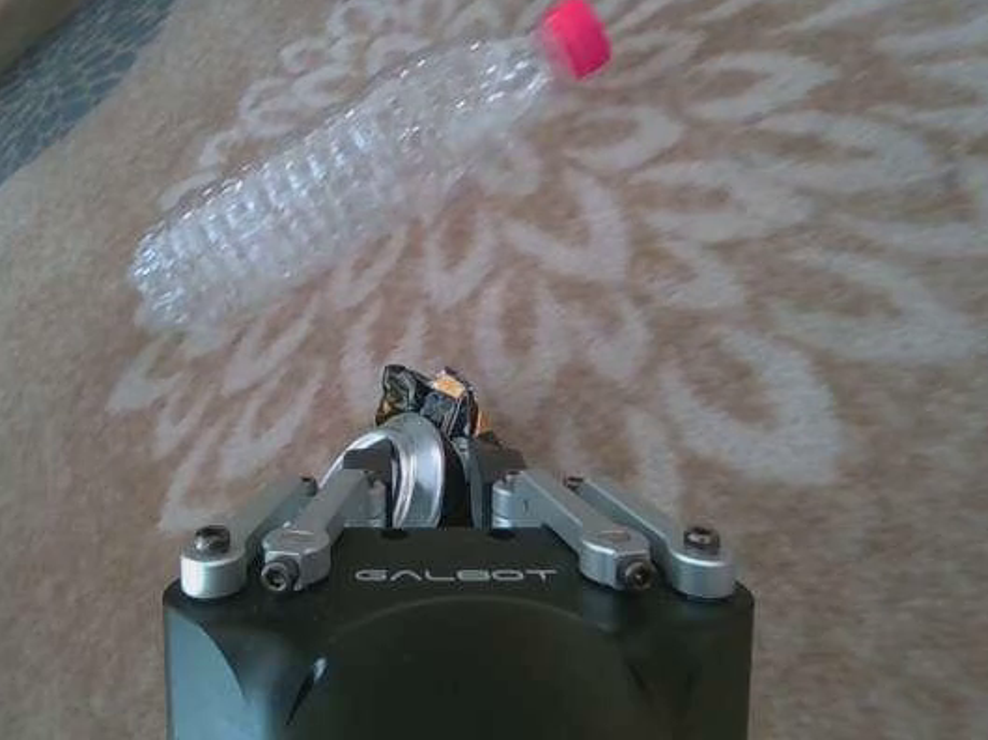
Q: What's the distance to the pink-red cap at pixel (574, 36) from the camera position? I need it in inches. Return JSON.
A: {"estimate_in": 11.6}
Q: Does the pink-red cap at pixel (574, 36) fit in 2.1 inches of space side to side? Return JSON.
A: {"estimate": true}
